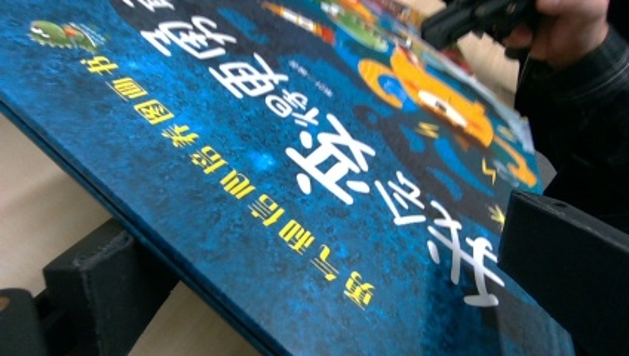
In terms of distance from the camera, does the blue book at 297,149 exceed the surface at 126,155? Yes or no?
Yes.
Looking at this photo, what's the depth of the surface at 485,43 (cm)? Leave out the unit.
47.5
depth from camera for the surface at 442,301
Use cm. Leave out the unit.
8.4
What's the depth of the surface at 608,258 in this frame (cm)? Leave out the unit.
6.4
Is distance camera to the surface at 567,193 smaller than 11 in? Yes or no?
No.
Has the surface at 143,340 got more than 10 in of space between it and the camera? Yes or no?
No.
